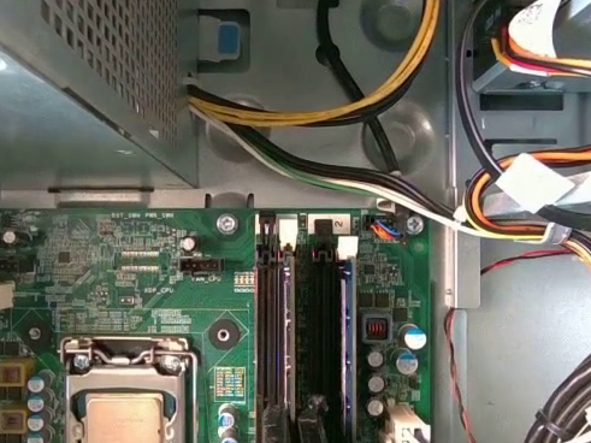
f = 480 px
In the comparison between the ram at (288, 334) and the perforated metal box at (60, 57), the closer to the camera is the perforated metal box.
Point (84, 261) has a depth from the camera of eighteen centimetres.
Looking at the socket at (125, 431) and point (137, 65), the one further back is the socket at (125, 431).
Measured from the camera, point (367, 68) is twenty centimetres away.
